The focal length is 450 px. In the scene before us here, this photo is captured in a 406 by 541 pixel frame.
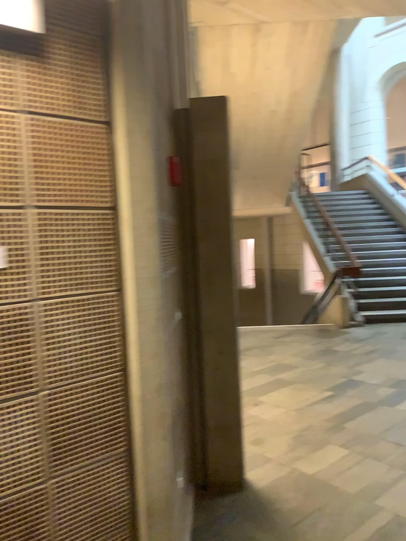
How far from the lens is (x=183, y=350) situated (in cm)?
263

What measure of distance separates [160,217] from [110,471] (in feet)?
3.98

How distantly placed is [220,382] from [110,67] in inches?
71.1

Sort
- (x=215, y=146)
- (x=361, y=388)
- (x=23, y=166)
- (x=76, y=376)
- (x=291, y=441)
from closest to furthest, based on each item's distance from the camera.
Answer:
(x=23, y=166) < (x=76, y=376) < (x=215, y=146) < (x=291, y=441) < (x=361, y=388)

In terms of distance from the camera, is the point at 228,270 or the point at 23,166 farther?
the point at 228,270

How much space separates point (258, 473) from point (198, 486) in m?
0.39

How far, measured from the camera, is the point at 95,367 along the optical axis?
1349 mm

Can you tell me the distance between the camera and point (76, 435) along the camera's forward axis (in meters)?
1.31

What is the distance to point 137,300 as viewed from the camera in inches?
55.3

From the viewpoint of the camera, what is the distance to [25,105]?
1.21 m

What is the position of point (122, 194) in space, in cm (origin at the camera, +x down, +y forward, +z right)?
(-23, 138, -25)

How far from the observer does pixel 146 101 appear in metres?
1.47

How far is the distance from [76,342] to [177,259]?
52.4 inches

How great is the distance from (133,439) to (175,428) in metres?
0.65

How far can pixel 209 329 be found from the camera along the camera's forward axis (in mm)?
2580

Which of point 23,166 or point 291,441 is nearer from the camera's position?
point 23,166

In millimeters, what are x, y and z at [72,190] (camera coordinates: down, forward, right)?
(-227, 1296, -381)

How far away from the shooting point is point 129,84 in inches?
54.1

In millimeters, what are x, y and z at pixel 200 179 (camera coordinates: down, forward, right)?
(-502, 2523, -17)

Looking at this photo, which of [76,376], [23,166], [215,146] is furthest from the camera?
[215,146]

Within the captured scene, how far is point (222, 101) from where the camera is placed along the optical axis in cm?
257

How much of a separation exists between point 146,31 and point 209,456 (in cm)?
223
